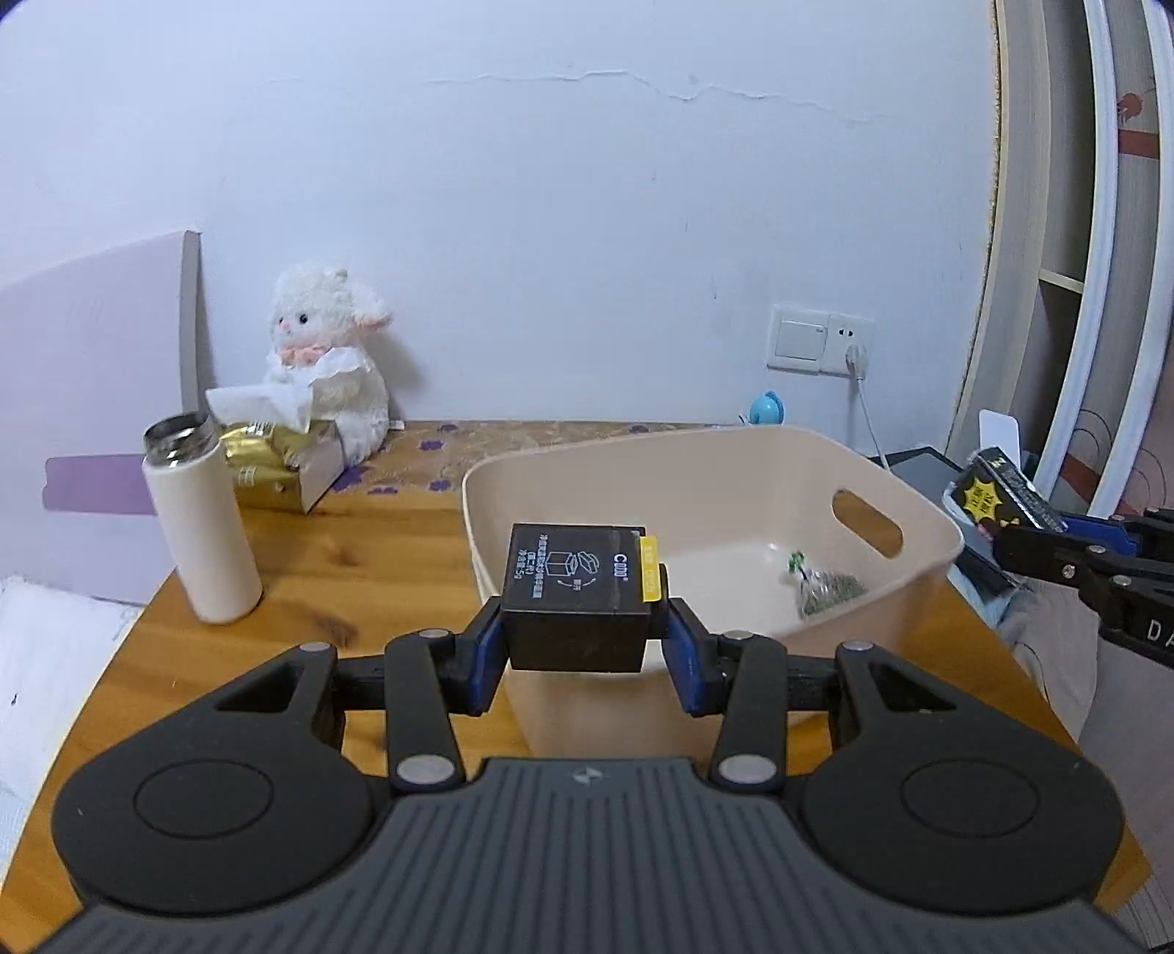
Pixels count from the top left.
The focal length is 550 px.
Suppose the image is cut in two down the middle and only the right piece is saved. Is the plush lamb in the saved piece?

no

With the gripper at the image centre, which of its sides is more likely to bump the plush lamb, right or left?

left

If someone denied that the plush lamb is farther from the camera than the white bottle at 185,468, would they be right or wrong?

wrong

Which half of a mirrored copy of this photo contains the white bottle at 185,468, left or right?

right

